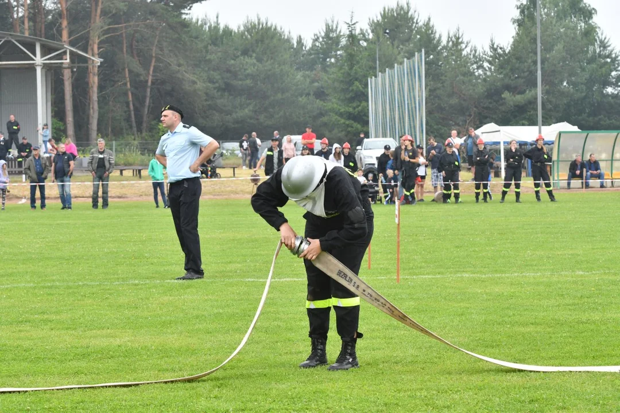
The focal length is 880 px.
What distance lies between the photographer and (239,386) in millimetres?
5879

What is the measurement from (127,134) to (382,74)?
24.8 meters

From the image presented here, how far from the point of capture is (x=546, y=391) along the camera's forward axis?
18.1 feet

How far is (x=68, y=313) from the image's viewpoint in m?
9.02

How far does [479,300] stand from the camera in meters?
9.45

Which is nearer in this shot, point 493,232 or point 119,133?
point 493,232

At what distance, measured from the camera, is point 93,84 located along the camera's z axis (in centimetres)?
5416

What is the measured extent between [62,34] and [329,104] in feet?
108

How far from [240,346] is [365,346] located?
1457 mm

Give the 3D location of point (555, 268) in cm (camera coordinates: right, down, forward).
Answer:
(334, 85, 1188)

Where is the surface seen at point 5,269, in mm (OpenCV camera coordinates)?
(-4429, 914, 12734)

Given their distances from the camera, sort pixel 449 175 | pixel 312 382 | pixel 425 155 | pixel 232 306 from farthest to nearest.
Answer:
pixel 425 155, pixel 449 175, pixel 232 306, pixel 312 382

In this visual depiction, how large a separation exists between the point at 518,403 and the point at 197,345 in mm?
3061

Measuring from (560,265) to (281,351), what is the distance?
250 inches

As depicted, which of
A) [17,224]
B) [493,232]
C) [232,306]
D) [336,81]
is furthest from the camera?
[336,81]

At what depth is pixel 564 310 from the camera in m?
8.74

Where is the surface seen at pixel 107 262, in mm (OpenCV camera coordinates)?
(-3129, 863, 13500)

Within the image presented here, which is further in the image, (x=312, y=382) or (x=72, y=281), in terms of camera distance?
(x=72, y=281)

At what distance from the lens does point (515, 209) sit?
953 inches

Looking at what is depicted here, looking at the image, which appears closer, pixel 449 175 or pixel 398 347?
pixel 398 347

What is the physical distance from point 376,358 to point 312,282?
2.66 feet

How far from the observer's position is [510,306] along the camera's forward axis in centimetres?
902

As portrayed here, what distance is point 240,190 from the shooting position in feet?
113
